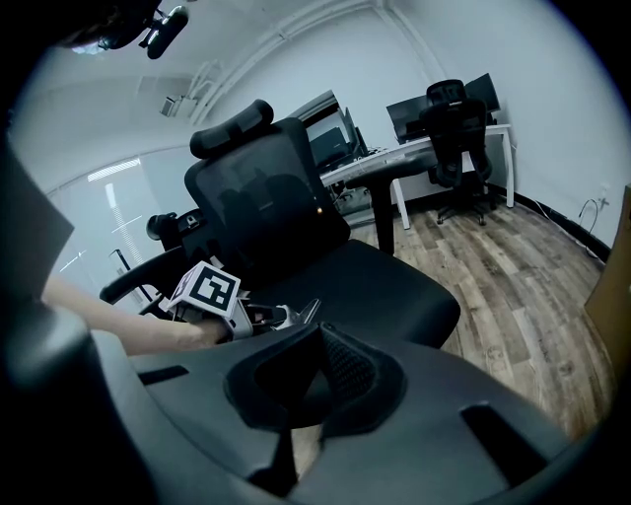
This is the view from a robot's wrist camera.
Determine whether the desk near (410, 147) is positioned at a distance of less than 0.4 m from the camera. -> No.
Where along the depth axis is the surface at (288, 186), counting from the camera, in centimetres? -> The depth is 48.9 cm.
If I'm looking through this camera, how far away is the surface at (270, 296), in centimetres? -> The surface at (270, 296) sits about 47.4 cm away.
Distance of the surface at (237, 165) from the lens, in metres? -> I'd estimate 0.463 m.
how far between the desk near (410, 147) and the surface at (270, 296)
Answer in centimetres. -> Looks like 137.4 cm.
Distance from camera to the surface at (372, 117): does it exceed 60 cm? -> Yes.
